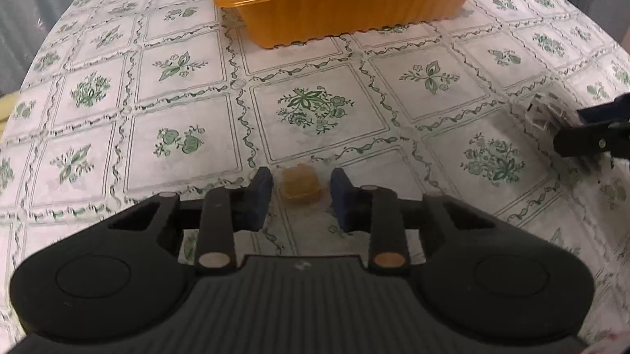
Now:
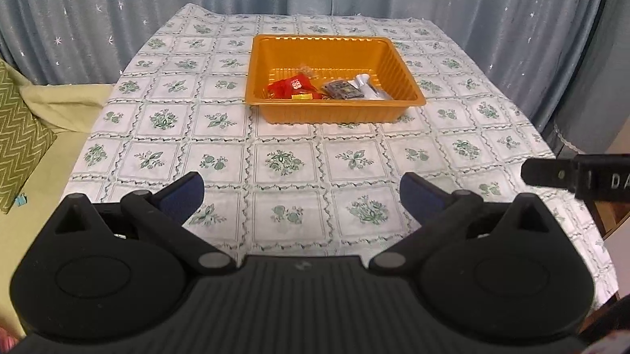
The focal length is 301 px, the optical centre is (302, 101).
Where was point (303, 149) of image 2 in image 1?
[340, 77]
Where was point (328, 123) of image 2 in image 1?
[362, 30]
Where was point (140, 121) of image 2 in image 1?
[58, 104]
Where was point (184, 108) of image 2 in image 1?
[119, 63]
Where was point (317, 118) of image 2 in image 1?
[344, 25]
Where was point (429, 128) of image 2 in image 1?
[497, 22]
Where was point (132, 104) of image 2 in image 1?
[48, 82]
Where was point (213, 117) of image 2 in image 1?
[167, 63]
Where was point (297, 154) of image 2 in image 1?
[333, 89]
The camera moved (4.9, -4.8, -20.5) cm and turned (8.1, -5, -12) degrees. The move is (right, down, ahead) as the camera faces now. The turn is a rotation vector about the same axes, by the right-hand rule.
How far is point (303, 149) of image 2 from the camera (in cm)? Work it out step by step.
Match in image 1: (340, 77)
Lens distortion: small
With the camera's turn undone = (340, 77) rotated by (-8.1, 5, 12) degrees = (367, 131)
Shift in x = 367 - 303 = 64 px
Pixels from centre = 367 - 302 = 65 px
Depth = (focal length * move right - pixels from centre * move ahead) / shift = (301 * 4.9 - 65 * (-20.5)) / 64 = (1474.9 - (-1332.5)) / 64 = 2807.4 / 64 = 43.9 cm
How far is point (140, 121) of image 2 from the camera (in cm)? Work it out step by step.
Match in image 1: (58, 104)
Lens distortion: too large to triangulate
Depth ≈ 45.7 cm
